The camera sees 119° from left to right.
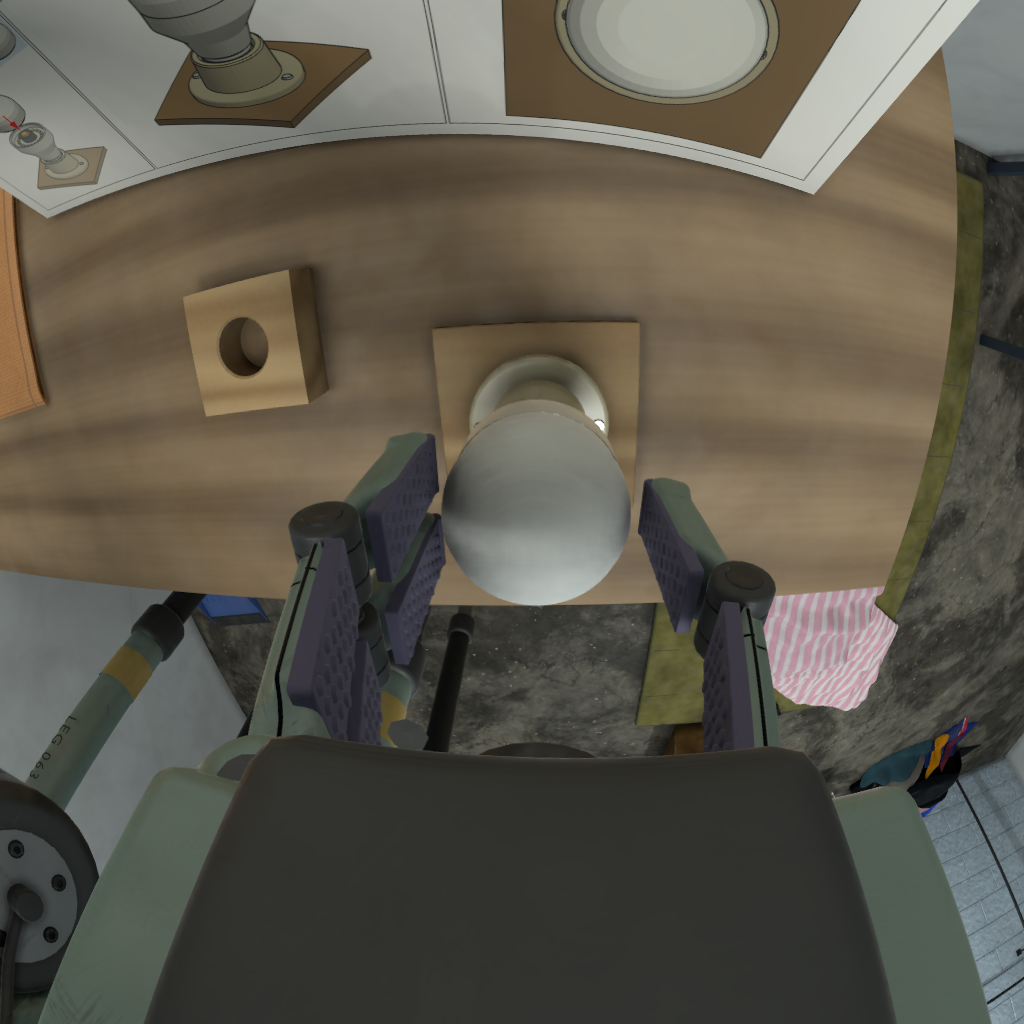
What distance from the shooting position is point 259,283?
0.575ft

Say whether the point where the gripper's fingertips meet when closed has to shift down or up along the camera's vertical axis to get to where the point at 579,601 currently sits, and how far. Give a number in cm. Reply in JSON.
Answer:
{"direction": "down", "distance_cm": 4.5}

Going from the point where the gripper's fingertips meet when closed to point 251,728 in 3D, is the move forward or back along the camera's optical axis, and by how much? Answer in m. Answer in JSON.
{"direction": "back", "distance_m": 0.078}

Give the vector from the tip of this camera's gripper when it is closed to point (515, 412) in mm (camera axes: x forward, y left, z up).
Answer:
(10, 7, 35)

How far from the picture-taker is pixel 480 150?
167mm

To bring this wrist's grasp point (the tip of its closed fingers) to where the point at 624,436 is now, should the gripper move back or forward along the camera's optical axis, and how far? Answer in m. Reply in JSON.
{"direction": "forward", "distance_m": 0.086}

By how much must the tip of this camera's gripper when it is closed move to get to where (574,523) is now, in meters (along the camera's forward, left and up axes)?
(-0.013, -0.008, 0.002)

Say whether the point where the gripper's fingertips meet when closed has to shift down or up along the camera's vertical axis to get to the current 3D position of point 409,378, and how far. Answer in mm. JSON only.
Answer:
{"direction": "up", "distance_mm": 67}

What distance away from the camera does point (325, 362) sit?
0.21 m

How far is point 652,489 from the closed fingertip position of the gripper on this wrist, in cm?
3.4

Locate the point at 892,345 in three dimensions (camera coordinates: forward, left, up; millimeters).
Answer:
(188, -194, 85)

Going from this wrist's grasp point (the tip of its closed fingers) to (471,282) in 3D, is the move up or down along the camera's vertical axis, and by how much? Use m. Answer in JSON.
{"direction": "up", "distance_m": 0.104}

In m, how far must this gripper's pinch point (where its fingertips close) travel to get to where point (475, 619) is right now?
1.23

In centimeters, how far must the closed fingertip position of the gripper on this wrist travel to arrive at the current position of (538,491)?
1.8

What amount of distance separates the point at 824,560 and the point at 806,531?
2.8 centimetres

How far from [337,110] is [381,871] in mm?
225

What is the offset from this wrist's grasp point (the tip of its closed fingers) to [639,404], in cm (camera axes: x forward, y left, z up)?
(8.5, -5.1, 5.5)

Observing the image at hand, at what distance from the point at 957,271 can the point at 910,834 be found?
1401 mm

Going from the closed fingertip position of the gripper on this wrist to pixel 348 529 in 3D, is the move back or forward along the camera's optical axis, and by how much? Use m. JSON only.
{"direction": "back", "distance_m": 0.042}

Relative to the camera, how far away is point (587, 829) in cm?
1.8
